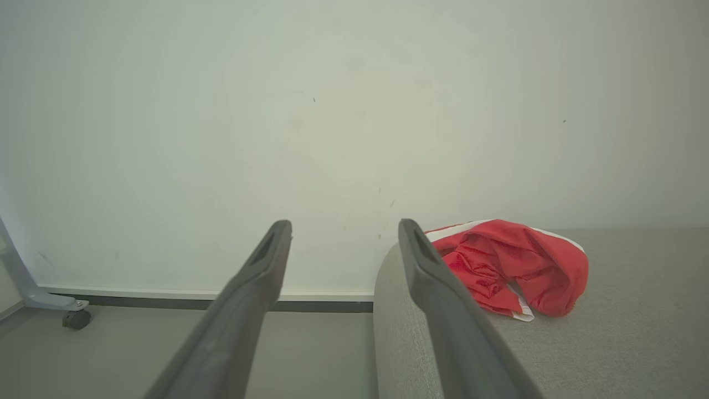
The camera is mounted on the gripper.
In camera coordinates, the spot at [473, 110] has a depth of 59.8 centimetres.
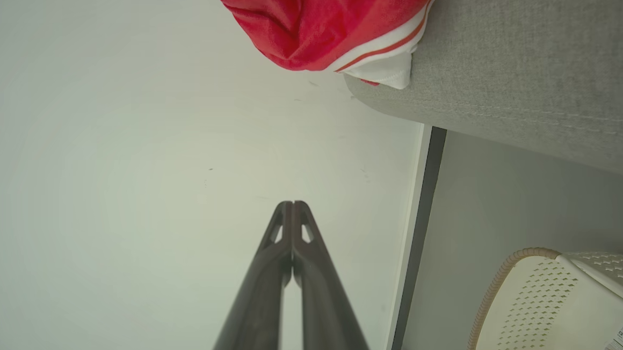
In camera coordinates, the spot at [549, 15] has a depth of 12.1 centimetres.
